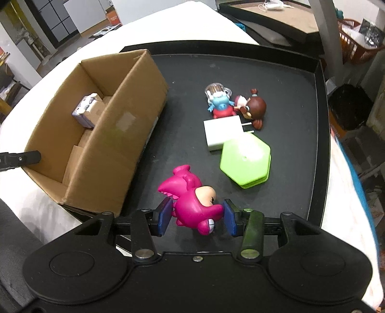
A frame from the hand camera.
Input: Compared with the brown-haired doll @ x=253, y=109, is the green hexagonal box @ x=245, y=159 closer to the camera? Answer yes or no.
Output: yes
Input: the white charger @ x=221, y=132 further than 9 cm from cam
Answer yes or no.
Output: yes
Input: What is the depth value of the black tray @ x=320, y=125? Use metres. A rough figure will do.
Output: around 0.21 m
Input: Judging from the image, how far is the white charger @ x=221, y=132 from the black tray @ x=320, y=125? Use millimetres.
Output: around 148 mm
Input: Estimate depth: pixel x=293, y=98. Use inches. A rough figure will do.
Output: around 10 in
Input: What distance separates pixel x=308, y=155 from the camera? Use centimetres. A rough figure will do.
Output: around 21 cm
